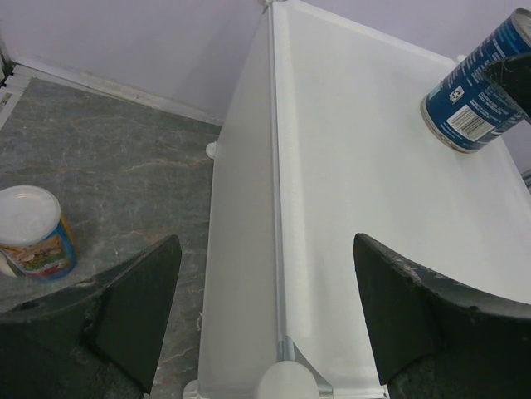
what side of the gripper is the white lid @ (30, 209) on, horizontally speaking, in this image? left
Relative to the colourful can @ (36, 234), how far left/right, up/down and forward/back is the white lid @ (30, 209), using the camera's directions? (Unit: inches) left by 0.4 inches / up by 1.0 inches / forward by 0.3 inches
